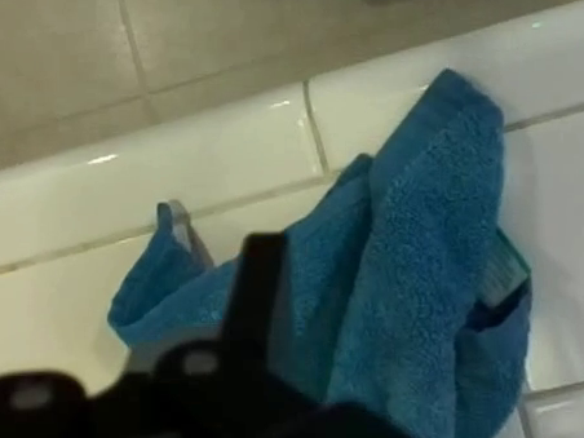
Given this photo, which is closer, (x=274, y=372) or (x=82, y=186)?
(x=274, y=372)

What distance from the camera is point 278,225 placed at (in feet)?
1.294

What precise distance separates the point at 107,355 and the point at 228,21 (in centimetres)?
104.1

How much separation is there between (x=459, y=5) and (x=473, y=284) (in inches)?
40.44

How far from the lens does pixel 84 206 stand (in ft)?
1.362

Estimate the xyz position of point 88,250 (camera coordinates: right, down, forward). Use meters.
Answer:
(-0.086, 0.013, 0.417)

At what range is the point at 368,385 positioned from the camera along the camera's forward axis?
0.342 meters

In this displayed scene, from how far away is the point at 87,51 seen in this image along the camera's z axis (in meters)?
1.462

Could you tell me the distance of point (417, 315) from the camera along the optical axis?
0.334 metres

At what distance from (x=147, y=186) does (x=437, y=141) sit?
127 mm

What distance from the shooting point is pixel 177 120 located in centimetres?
40.7

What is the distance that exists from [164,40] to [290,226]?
1087 millimetres

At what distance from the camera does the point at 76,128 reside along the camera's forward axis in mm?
1479

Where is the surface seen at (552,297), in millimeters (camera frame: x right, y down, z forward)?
(103, 31, 368)

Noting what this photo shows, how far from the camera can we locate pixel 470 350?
1.140 ft

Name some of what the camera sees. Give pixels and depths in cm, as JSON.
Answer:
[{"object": "blue towel", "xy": [392, 287], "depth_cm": 34.1}]

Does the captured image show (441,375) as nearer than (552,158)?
Yes
